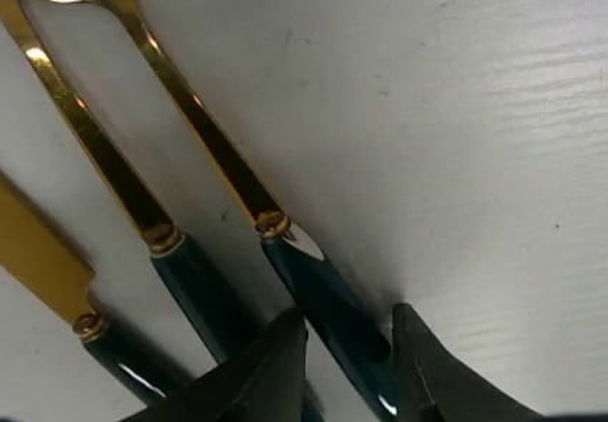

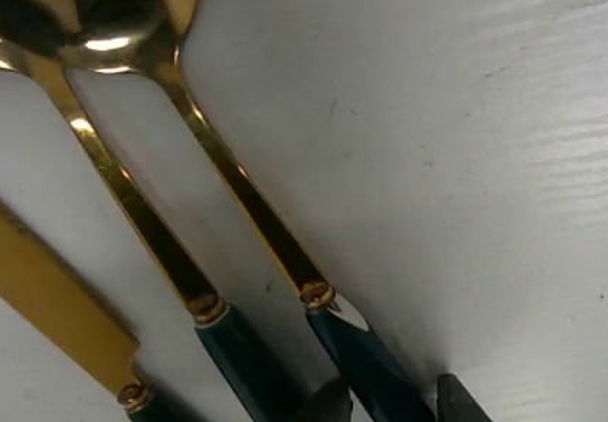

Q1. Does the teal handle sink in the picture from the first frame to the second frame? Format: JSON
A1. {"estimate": "yes"}

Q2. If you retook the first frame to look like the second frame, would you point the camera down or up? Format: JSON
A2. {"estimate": "up"}

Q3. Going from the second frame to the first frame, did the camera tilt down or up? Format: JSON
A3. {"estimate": "down"}

